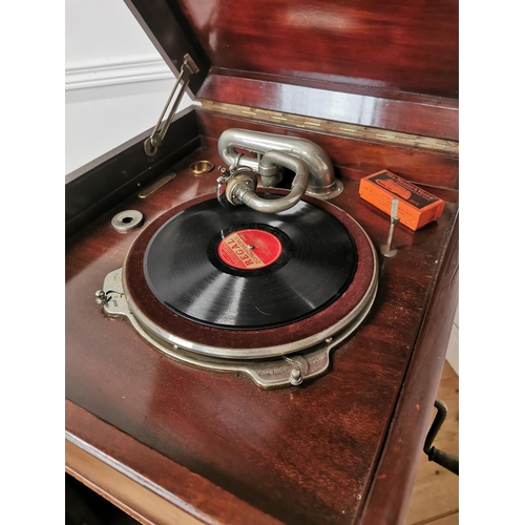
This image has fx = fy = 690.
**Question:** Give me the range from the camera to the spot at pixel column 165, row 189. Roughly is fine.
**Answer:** 1025 mm

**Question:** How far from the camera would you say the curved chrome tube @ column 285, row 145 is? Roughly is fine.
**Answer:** 963 mm

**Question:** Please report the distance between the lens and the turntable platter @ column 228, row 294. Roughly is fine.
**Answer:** 777 mm

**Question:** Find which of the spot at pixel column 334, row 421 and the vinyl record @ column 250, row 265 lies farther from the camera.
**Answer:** The vinyl record @ column 250, row 265

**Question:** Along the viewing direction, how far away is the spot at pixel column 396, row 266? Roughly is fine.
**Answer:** 843 mm

